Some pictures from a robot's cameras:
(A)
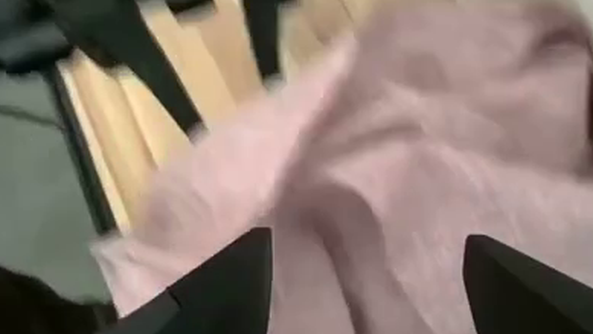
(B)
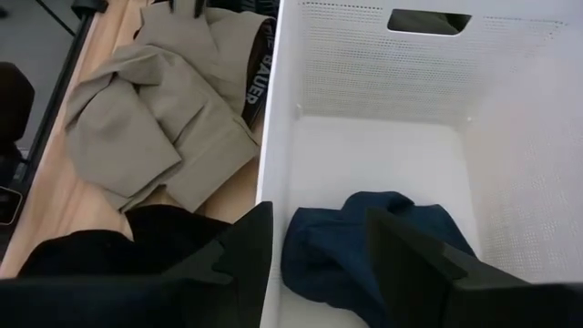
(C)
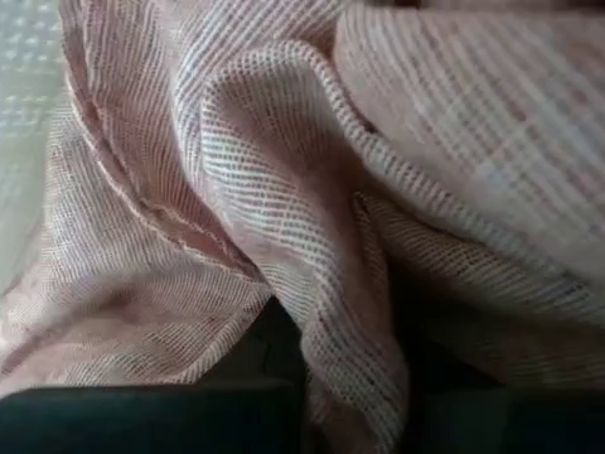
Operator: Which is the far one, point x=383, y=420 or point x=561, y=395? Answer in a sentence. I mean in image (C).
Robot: Of point x=383, y=420 and point x=561, y=395, the more distant from the viewpoint is point x=383, y=420.
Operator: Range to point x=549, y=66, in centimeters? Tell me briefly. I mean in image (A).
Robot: Point x=549, y=66 sits 22.4 centimetres from the camera.
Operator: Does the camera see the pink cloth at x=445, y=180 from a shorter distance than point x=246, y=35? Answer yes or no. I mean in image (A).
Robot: Yes
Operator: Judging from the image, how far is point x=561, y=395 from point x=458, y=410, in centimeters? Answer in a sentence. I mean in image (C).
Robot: In the real scene, point x=561, y=395 and point x=458, y=410 are separated by 1.3 centimetres, point to point.
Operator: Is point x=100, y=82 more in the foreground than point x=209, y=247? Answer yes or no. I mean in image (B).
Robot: No
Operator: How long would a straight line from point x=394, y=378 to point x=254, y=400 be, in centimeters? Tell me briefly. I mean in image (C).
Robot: The distance separating point x=394, y=378 and point x=254, y=400 is roughly 3.6 centimetres.
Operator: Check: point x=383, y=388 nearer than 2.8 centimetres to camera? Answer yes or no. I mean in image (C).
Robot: No
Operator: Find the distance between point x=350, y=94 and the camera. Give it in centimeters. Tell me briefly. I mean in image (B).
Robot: Point x=350, y=94 has a depth from the camera of 39.4 centimetres.
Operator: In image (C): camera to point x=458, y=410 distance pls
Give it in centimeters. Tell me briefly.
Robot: The image puts point x=458, y=410 at a depth of 4.6 centimetres.
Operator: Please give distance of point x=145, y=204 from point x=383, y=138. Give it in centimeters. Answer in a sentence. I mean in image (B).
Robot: Taking depth into account, point x=145, y=204 and point x=383, y=138 are 34.5 centimetres apart.
